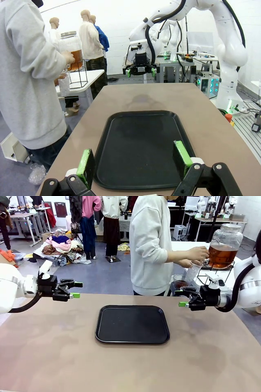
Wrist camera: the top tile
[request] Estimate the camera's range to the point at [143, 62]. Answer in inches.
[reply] Looks like 23.5 inches.
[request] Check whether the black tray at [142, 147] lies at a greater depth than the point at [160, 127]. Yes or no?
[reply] no
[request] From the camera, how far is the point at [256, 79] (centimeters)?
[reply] It's 241.0 centimeters away.
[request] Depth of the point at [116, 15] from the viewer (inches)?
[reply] Its depth is about 136.5 inches.
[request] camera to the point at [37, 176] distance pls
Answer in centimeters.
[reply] It's about 112.6 centimeters away.
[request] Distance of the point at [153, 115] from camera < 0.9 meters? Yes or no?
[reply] yes
